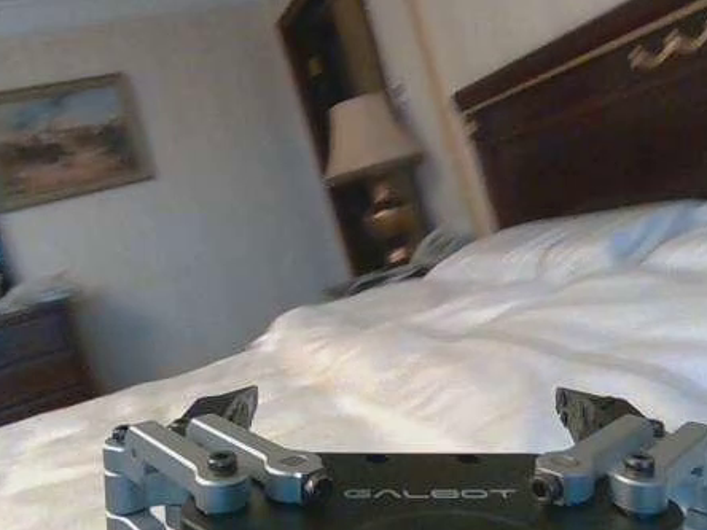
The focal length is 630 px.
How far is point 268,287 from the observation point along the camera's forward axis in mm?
3822

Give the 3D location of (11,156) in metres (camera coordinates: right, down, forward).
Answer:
(-1.800, -0.572, 3.327)

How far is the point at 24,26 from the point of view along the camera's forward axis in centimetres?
336.7

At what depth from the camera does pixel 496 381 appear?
0.694 meters

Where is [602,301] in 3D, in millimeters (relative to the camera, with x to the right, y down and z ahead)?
(327, 48, 804)

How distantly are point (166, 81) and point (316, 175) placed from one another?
103.6 cm

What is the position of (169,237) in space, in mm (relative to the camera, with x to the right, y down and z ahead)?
(-1054, -156, 3618)

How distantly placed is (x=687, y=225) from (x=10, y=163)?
3.241 m

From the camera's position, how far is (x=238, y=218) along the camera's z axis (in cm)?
376.7

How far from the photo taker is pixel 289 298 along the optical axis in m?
3.868

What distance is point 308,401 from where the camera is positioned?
1005 millimetres

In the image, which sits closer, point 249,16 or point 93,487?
point 93,487

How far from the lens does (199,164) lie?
3.692 meters

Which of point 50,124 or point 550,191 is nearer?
point 550,191

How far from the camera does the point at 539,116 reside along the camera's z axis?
1.908 metres

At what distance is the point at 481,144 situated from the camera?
2.207 metres

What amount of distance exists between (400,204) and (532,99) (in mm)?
853

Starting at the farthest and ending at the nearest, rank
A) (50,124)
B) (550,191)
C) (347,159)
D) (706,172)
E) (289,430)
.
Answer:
(50,124) → (347,159) → (550,191) → (706,172) → (289,430)

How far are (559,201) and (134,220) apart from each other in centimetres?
247.6

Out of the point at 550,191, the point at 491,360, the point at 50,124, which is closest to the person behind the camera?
the point at 491,360

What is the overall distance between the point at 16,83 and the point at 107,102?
1.482ft

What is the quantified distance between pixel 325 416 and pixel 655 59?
120.1 centimetres

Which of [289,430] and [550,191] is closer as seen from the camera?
[289,430]
